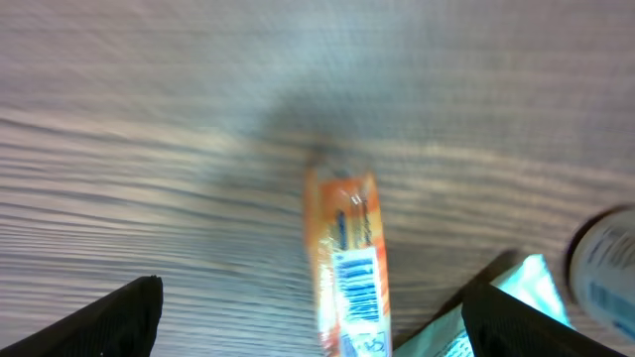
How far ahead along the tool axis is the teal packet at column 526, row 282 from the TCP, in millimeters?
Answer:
47mm.
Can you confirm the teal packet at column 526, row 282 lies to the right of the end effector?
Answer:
Yes.
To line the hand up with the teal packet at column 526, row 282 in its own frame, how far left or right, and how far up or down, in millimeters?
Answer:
101mm to the right, 38mm down.
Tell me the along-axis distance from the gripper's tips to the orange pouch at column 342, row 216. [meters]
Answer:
0.024m.
